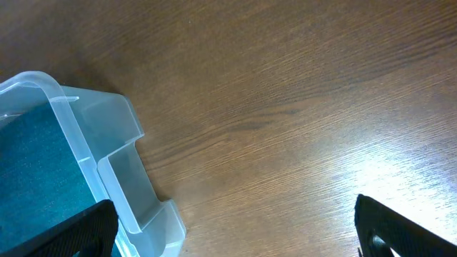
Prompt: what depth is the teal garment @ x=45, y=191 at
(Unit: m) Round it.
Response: It's 0.26 meters away.

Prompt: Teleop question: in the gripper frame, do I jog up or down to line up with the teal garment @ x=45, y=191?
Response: You'd move down.

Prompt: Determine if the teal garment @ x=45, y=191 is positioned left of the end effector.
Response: yes

